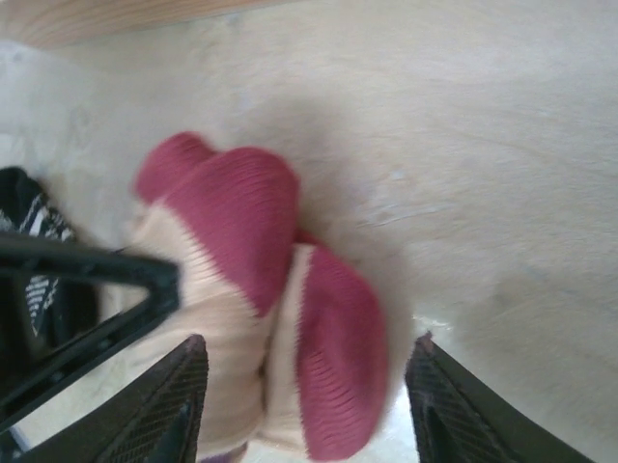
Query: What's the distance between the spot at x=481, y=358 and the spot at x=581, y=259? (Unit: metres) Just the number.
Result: 0.038
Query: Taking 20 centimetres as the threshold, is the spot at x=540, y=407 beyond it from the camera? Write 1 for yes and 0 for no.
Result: 0
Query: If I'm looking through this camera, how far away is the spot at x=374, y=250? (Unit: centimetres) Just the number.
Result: 12.9
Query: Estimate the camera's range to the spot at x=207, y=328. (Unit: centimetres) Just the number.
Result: 12.0
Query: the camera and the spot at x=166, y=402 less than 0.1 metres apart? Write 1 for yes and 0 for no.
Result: 1
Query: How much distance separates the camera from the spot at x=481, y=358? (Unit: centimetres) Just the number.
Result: 10.9
